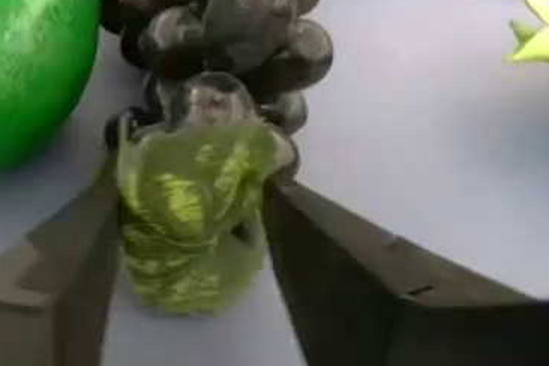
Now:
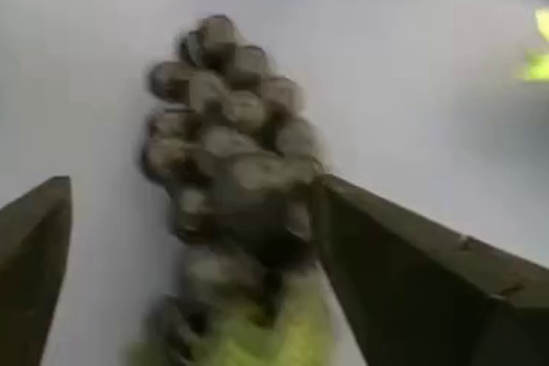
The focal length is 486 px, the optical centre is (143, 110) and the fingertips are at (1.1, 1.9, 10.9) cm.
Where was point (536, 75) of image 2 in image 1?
[524, 51]
